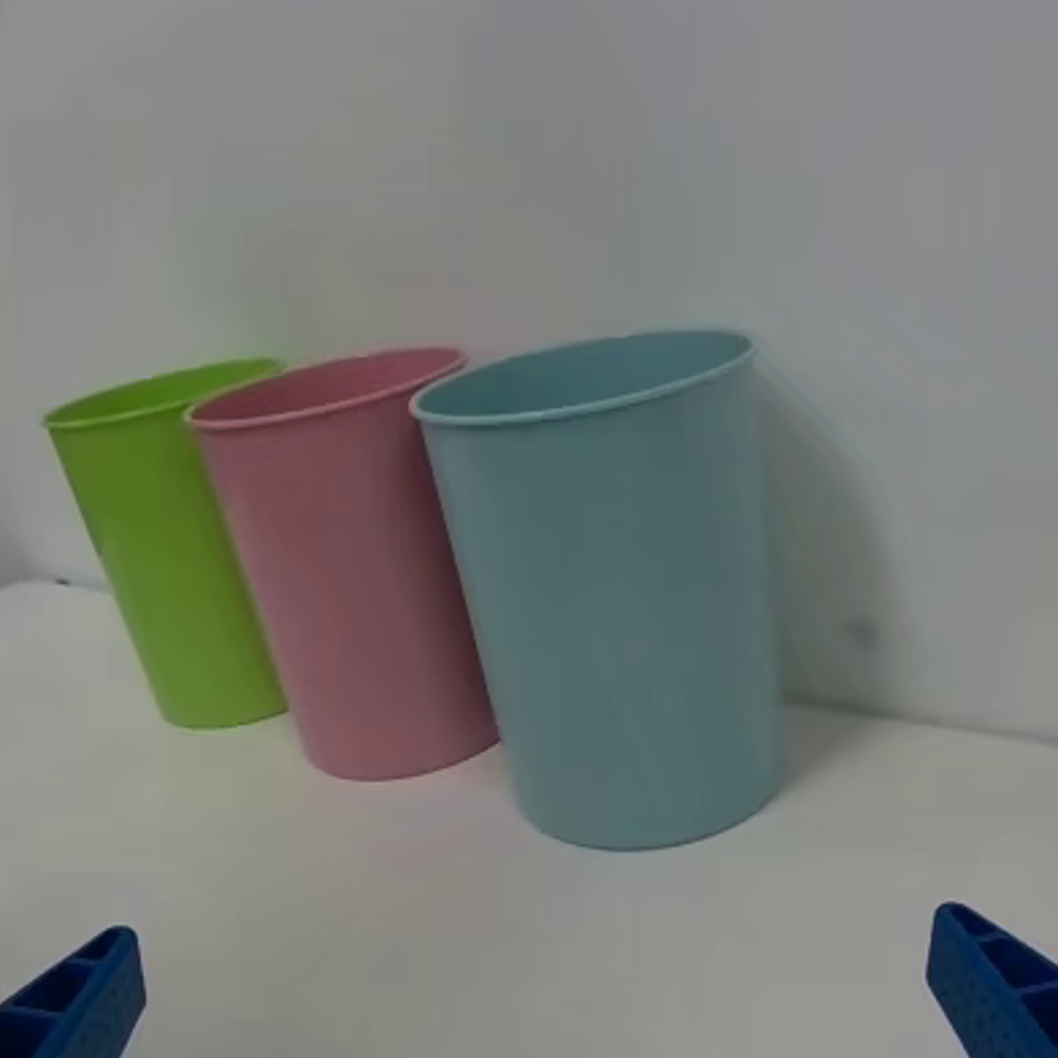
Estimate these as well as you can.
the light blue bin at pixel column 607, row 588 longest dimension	26.7 cm
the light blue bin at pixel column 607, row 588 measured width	14.3 cm
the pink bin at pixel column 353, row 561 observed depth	56.9 cm
